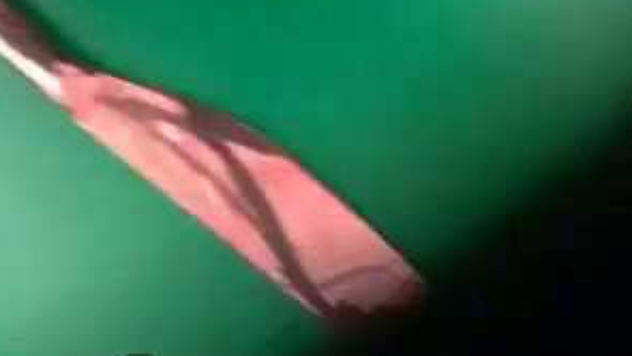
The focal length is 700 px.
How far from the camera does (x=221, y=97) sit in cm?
11.2

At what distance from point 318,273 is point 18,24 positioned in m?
0.08

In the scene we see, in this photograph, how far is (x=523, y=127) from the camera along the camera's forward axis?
9.4 cm

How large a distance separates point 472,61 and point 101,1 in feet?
0.22

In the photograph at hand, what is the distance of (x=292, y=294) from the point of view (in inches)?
4.15

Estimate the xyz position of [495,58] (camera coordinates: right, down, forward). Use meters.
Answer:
(0.023, -0.015, 0.096)

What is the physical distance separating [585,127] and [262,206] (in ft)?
0.15

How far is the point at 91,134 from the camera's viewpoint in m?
0.12

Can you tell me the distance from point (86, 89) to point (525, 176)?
77mm

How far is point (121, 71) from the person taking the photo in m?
0.12

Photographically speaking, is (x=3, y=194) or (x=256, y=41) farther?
(x=3, y=194)

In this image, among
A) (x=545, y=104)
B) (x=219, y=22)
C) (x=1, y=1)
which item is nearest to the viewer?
(x=545, y=104)

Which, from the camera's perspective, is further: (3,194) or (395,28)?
(3,194)

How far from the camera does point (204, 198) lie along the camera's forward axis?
11.3 centimetres

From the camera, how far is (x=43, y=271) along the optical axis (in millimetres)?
126

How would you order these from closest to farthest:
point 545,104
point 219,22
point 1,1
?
point 545,104 → point 219,22 → point 1,1

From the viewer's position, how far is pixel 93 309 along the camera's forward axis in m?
0.12

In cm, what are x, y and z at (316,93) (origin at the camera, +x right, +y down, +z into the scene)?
(0.0, -1.2, 10.6)

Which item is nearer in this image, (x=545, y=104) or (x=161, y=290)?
(x=545, y=104)

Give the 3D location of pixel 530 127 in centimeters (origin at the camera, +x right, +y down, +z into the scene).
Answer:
(2.7, -0.6, 9.4)

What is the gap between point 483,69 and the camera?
96 mm

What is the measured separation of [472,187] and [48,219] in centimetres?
7.8
